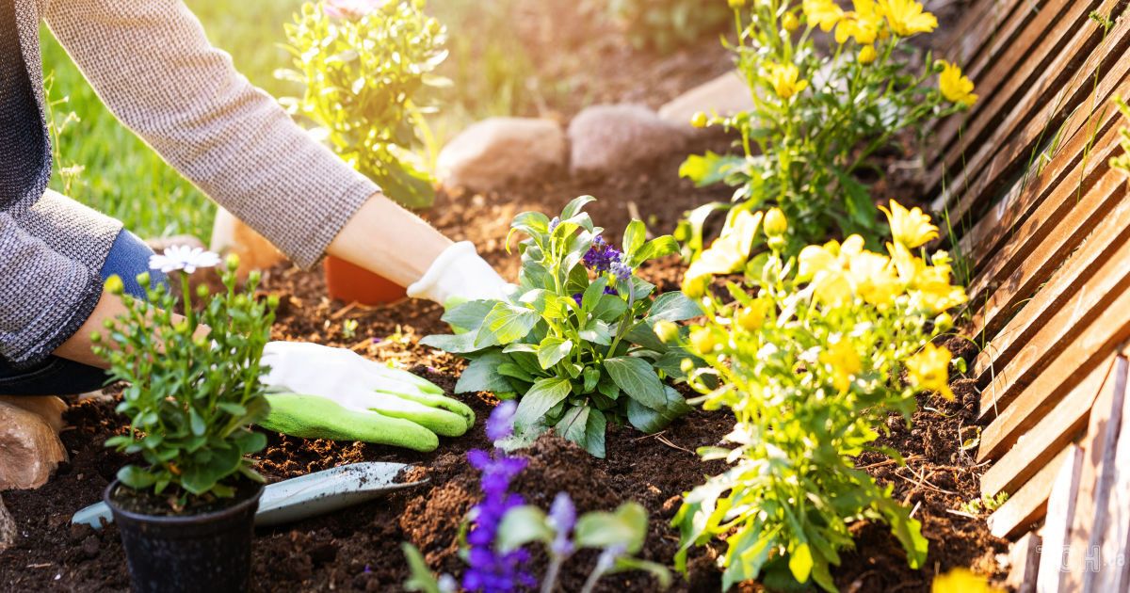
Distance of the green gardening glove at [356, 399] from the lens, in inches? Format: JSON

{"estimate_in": 44.1}

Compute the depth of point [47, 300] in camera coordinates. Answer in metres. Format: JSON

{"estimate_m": 1.049}

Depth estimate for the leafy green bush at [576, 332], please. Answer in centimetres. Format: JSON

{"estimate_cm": 108.1}

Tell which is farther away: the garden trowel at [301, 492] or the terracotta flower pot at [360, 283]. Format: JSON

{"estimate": "terracotta flower pot"}

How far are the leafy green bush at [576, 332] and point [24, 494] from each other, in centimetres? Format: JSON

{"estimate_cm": 44.2}

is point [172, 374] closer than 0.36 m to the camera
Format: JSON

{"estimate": false}

